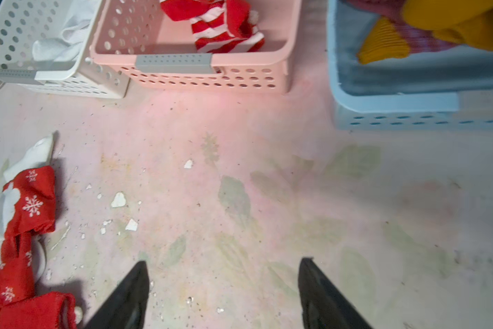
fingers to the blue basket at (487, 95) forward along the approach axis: 0.06 m
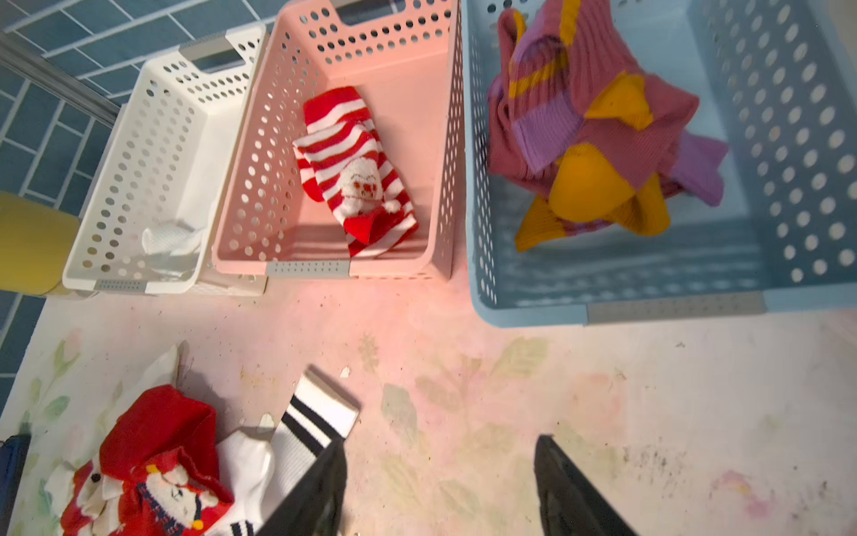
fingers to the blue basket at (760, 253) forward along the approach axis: 0.15 m
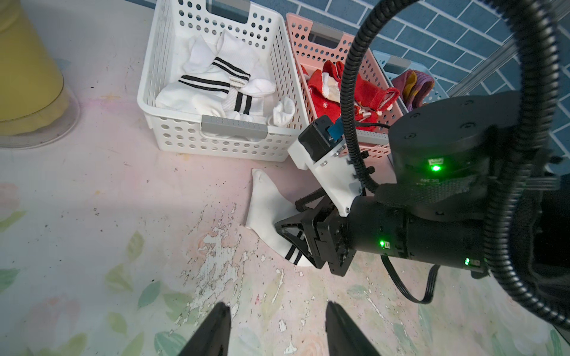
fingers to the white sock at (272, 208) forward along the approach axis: 0.20 m
